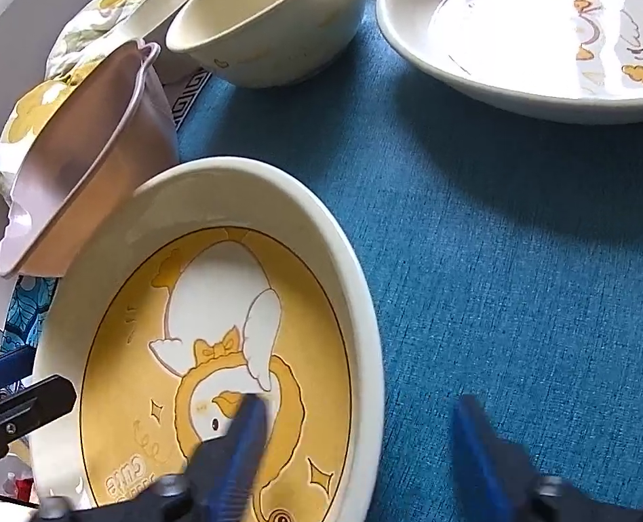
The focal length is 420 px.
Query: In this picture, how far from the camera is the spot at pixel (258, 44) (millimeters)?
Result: Around 184 millimeters.
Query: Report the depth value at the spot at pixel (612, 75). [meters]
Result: Roughly 0.139 meters.
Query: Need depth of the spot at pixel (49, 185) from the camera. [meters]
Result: The spot at pixel (49, 185) sits about 0.287 meters away.
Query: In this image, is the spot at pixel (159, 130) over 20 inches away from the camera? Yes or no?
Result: no
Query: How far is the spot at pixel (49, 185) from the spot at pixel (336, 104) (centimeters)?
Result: Straight line: 24.4 centimeters.
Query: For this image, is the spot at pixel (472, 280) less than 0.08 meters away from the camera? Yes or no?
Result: no
